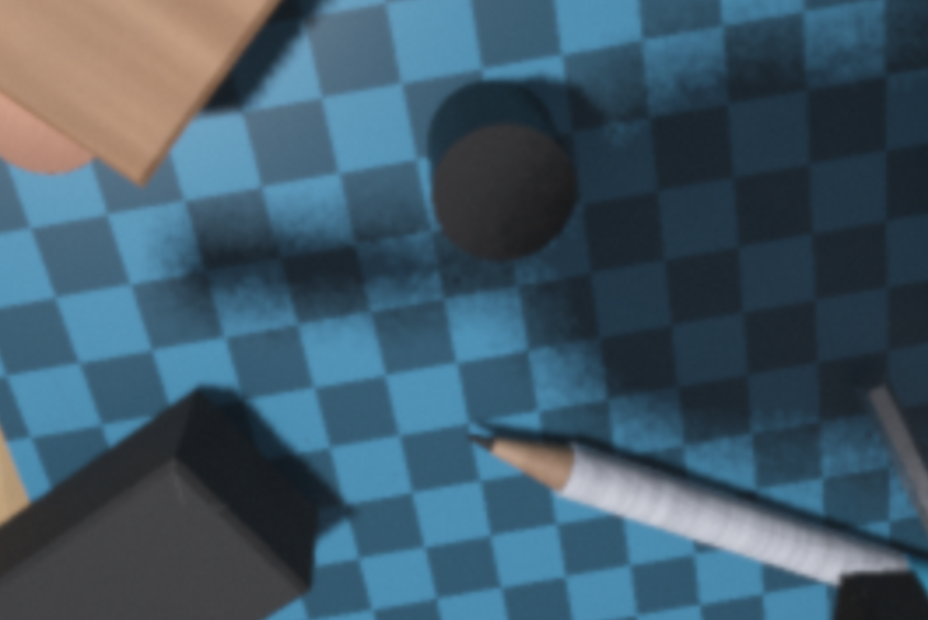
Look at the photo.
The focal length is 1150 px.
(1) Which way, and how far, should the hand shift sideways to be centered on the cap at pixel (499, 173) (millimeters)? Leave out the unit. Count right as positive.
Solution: 15
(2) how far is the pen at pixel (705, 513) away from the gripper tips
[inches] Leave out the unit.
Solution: 4.8
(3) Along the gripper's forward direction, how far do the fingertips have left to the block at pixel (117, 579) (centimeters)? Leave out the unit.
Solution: 7.0
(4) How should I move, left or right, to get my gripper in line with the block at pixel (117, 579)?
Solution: left
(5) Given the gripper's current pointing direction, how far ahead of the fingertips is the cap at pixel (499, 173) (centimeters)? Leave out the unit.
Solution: 7.3
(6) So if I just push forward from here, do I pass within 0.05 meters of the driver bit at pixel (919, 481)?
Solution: nope
